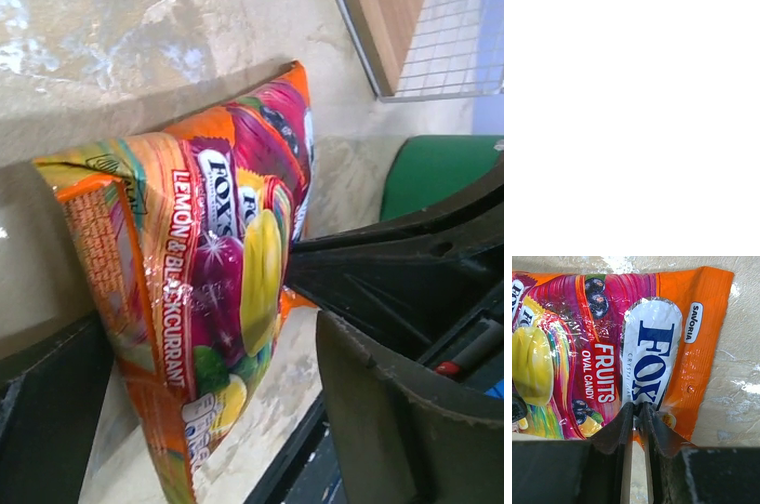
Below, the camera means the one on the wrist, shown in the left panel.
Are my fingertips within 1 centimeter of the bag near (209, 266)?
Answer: no
